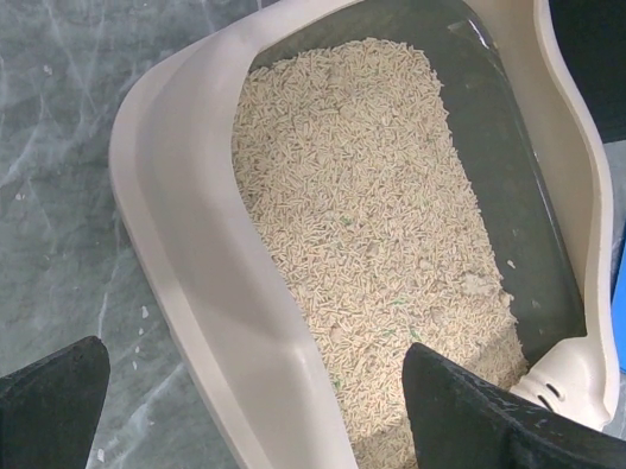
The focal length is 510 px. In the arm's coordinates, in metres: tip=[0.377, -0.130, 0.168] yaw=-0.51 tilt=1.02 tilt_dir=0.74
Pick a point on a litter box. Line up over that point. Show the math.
Litter box: pixel (522, 125)
Going straight down, the gripper lands at: (134, 330)
Error right in the picture ≈ 0.241 m
Error up in the picture ≈ 0.142 m
Picture right, in the arm's axes = (cos(yaw), sin(yaw)) = (cos(-0.51), sin(-0.51)) = (0.873, -0.488)
Picture up, in the arm's axes = (-sin(yaw), cos(yaw)) = (0.488, 0.873)
Move = error right * picture right + error up * picture up = 0.241 * (0.873, -0.488) + 0.142 * (0.488, 0.873) = (0.280, 0.006) m
Goal = tip + move = (0.377, -0.130) + (0.280, 0.006) = (0.657, -0.124) m
Distance to move = sqrt(0.280^2 + 0.006^2) = 0.280 m
Lined up before moving (within 0.02 m)? 0.280 >= 0.02, so no
